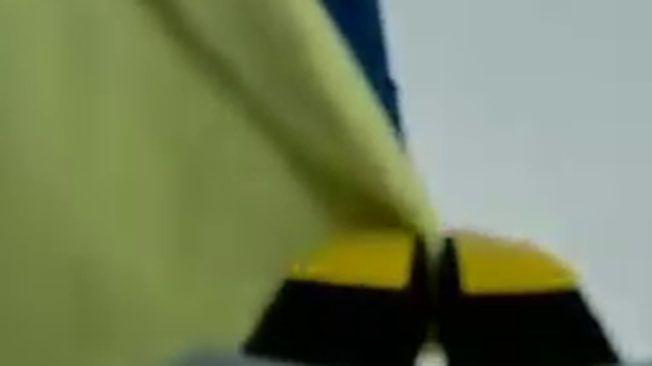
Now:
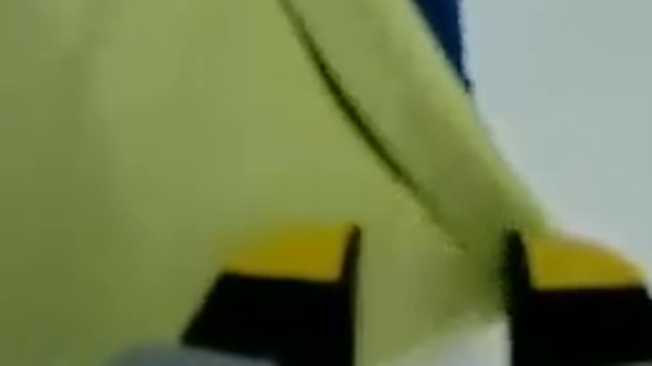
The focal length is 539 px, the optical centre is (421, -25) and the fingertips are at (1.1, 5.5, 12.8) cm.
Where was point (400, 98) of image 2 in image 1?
[328, 125]
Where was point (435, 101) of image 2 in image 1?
[360, 125]
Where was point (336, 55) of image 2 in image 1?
[268, 88]
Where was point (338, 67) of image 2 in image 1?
[270, 100]
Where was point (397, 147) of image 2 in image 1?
[327, 170]
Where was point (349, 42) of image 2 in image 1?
[280, 75]
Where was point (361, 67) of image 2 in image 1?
[292, 99]
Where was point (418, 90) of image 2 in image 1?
[344, 117]
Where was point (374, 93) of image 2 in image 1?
[304, 123]
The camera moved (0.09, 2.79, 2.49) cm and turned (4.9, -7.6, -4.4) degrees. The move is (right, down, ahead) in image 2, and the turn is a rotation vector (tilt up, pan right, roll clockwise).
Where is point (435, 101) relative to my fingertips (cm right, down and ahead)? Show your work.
Match in image 1: (360, 125)
Lens distortion: small
Without the rotation = (360, 125) rotated by (-4.9, 7.6, 4.4) degrees = (418, 172)
Parallax in y = 172 - 101 = 71 px
Pixels from centre = 172 - (-25) = 197 px
Depth = (focal length · move down - pixels from centre · move ahead) / parallax = (539 · 2.79 - 197 · 2.49) / 71 = (1503.81 - 490.53) / 71 = 1013.28 / 71 = 14.3 cm
Right of the camera = (x - centre x) · depth / focal length = (435 - 421) · 14.3 / 539 = 0.4 cm
Down from the camera = (y - centre y) · depth / focal length = (101 - (-25)) · 14.3 / 539 = 3.3 cm
Offset = (right, down, depth) - fingertips = (0.4, 3.3, 14.3) - (1.1, 5.5, 12.8) = (-0.7, -2.2, 1.5) cm
Between the fingers? no
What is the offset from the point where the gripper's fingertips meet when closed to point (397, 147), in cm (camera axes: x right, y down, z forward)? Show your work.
Match in image 1: (327, 170)
Lens distortion: small
Without the rotation = (327, 170) rotated by (-4.9, 7.6, 4.4) degrees = (381, 215)
Parallax in y = 215 - 147 = 68 px
Pixels from centre = 215 - (-25) = 240 px
Depth = (focal length · move down - pixels from centre · move ahead) / parallax = (539 · 2.79 - 240 · 2.49) / 68 = (1503.81 - 597.6) / 68 = 906.21 / 68 = 13.3 cm
Right of the camera ≈ -0.6 cm
Down from the camera ≈ 4.4 cm
Offset = (right, down, depth) - fingertips = (-0.6, 4.4, 13.3) - (1.1, 5.5, 12.8) = (-1.7, -1.1, 0.5) cm
Between the fingers? maybe
